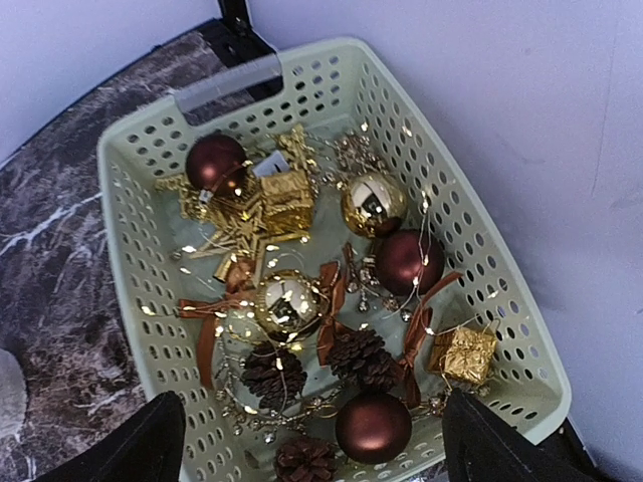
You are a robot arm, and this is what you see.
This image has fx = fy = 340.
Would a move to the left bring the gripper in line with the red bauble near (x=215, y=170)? Yep
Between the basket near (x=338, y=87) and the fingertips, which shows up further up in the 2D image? The basket near (x=338, y=87)
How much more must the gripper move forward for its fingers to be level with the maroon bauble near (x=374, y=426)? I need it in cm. 5.5 cm
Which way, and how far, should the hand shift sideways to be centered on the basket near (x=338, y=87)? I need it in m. 0.019 m right
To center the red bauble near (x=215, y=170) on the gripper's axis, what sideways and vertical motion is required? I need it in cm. 7.1 cm left, 3.1 cm up
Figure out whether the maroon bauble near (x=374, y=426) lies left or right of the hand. Right
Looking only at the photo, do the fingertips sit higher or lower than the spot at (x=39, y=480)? Higher
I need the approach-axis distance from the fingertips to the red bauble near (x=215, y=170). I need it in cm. 17.6 cm
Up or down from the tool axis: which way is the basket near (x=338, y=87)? Up
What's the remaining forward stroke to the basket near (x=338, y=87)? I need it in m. 0.218 m
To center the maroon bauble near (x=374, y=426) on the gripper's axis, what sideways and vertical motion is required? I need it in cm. 3.6 cm right, 8.9 cm down
